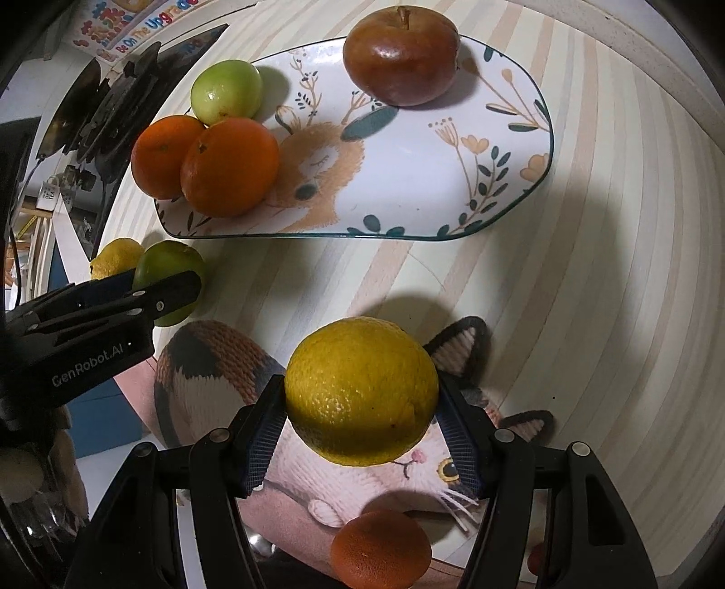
> depth check: moving the plate seen at <442, 168> to the yellow lemon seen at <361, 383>, does it go closer to the camera or farther from it?
closer
> Does the width of the yellow lemon fall short of 72 mm? Reply YES or NO.
YES
> Relative to the calico cat, tell me if the plate seen at <442, 168> is right or left in the image.
right
> which direction in depth does the calico cat travel to get to the yellow lemon: farther from the camera or closer to it?
closer
